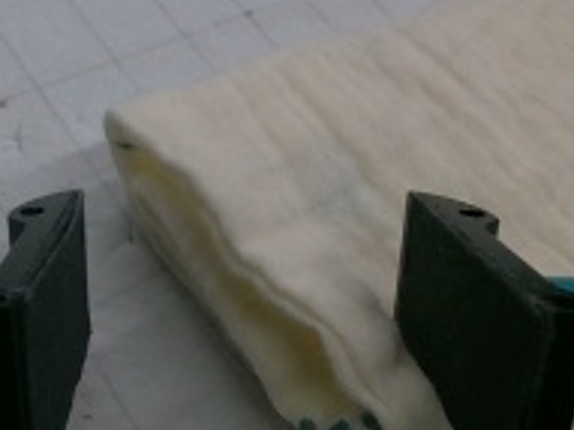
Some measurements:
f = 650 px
> Tell me the distance from the camera to the surface at (317, 88).
Somewhere near 13.6 cm.
> Tell me the distance from the camera to the surface at (563, 163).
Somewhere near 14.9 cm.
> Tell me the distance from the camera to the surface at (37, 28).
Somewhere near 14.0 cm.
